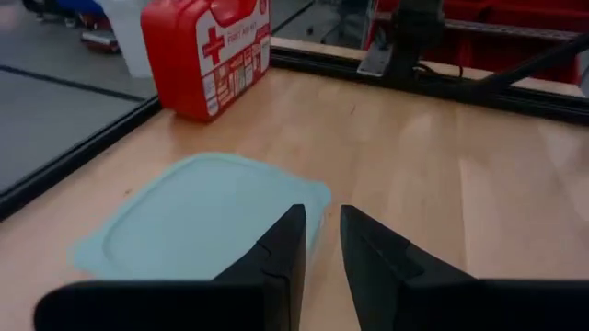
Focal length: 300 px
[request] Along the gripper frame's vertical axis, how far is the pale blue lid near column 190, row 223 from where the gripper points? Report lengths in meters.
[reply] Down 0.068 m.
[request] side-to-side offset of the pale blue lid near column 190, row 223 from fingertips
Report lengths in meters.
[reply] Left 0.095 m.
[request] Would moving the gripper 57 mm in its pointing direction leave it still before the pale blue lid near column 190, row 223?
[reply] Yes.
